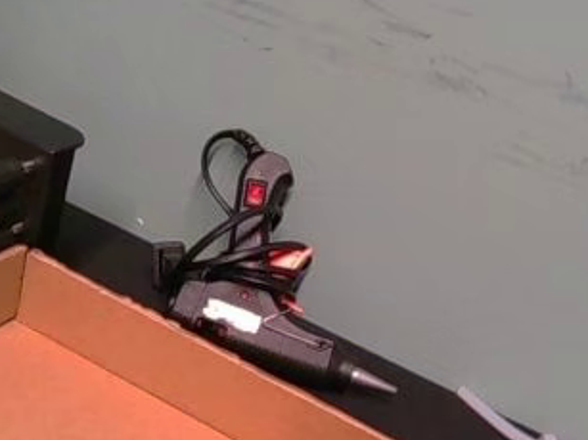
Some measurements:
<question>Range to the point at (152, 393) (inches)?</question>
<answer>Approximately 14 inches.</answer>
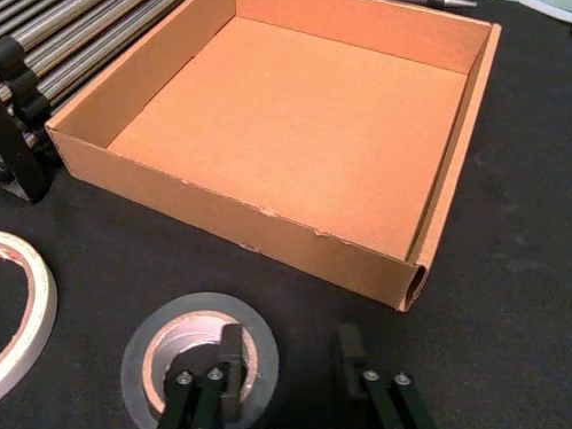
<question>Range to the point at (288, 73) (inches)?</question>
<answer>Approximately 13 inches.</answer>
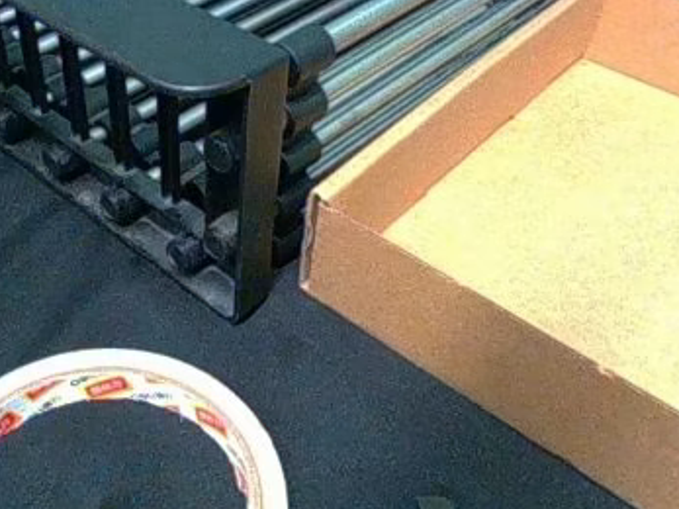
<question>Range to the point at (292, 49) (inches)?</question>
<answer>Approximately 8 inches.</answer>
